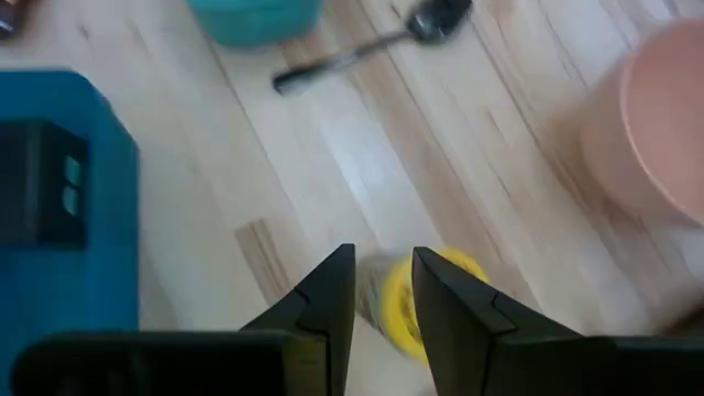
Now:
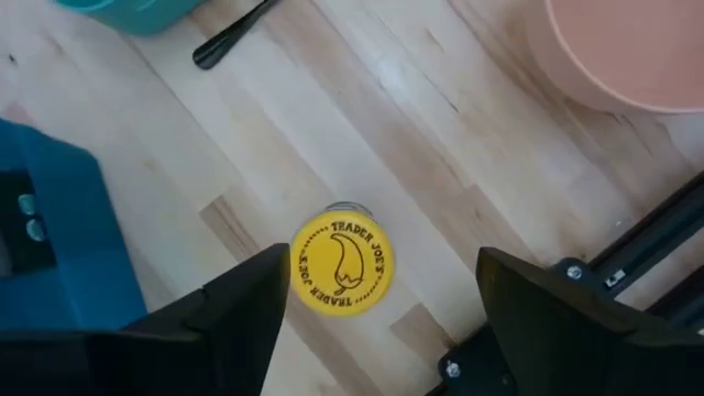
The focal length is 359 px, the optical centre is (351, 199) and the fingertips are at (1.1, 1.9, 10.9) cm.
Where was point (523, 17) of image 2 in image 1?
[576, 119]
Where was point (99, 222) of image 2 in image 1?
[126, 217]
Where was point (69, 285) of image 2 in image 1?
[91, 274]
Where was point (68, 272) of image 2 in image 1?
[93, 260]
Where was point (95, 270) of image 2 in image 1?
[113, 267]
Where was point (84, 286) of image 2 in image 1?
[102, 281]
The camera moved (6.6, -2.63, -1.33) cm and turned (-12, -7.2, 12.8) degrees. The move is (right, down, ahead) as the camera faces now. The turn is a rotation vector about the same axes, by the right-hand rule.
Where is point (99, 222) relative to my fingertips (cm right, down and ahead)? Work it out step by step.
Same point in image 1: (126, 217)
Lens distortion: small
Without the rotation = (126, 217) rotated by (12, 7.2, -12.8) degrees = (185, 185)
Disparity in x = 185 - 99 = 86 px
Pixels from centre = 185 - 351 = -166 px
Depth = (focal length * move right - pixels from centre * move ahead) / disparity = (359 * 6.6 - (-166) * (-1.33)) / 86 = (2369.4 - 220.78) / 86 = 2148.62 / 86 = 25.0 cm
Right of the camera ~ -17.8 cm
Down from the camera ~ 1.6 cm
From the fingertips = (right, down, depth) - fingertips = (-17.8, 1.6, 25.0) - (1.1, 1.9, 10.9) = (-18.9, -0.3, 14.1) cm
Between the fingers? no
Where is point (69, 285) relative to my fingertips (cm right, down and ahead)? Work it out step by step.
Same point in image 1: (91, 274)
Lens distortion: small
Without the rotation = (91, 274) rotated by (12, 7.2, -12.8) degrees = (174, 240)
Disparity in x = 174 - 69 = 105 px
Pixels from centre = 174 - 351 = -177 px
Depth = (focal length * move right - pixels from centre * move ahead) / disparity = (359 * 6.6 - (-177) * (-1.33)) / 105 = (2369.4 - 235.41) / 105 = 2133.99 / 105 = 20.3 cm
Right of the camera ~ -16.1 cm
Down from the camera ~ 4.9 cm
From the fingertips = (right, down, depth) - fingertips = (-16.1, 4.9, 20.3) - (1.1, 1.9, 10.9) = (-17.2, 3.0, 9.4) cm
Between the fingers? no
